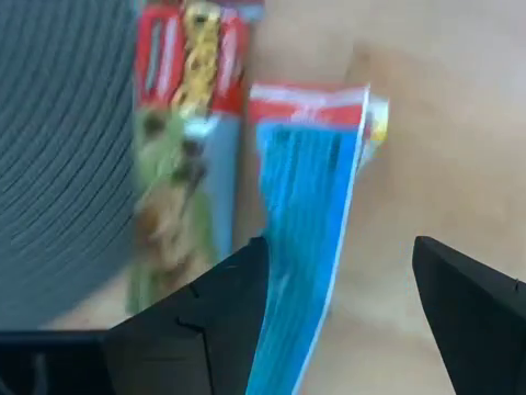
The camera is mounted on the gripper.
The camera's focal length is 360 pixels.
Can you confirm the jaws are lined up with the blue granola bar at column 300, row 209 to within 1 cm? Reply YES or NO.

NO.

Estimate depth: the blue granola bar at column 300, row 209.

10.6 cm.

